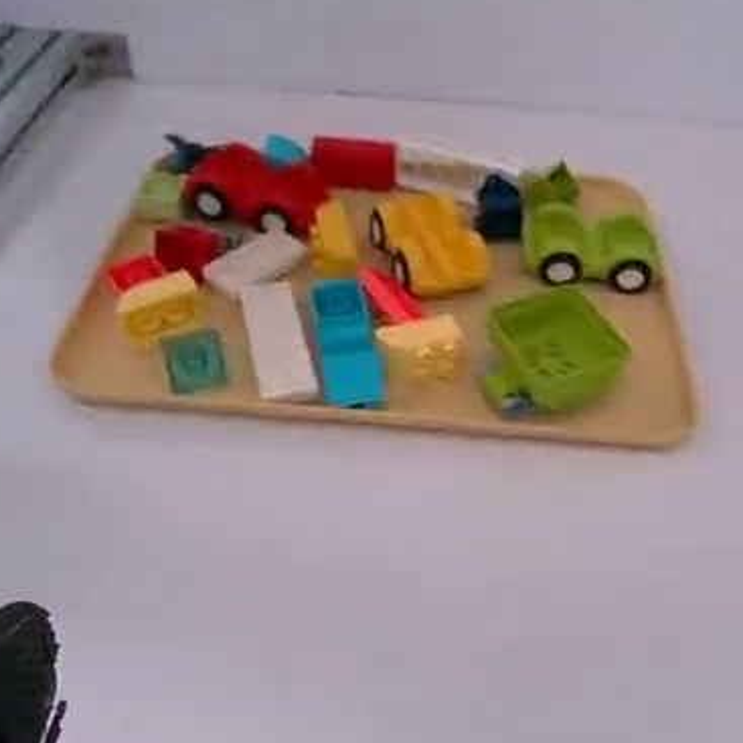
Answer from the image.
Prompt: quick check: the wooden tray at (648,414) left or right of the tool tip
Response: right

Prompt: The wooden tray — depth? Give it in mm. No need to be exact.
Response: 469

